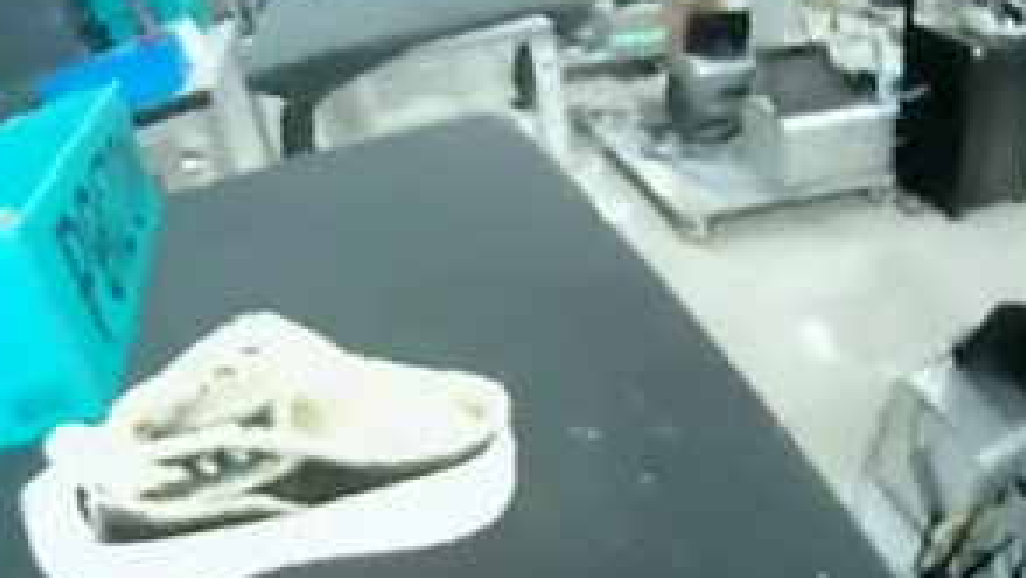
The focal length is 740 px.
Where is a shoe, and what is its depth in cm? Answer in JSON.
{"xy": [278, 450], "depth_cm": 30.9}
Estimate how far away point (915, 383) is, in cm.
91.6
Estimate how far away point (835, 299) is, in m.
1.599
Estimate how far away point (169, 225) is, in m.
0.750
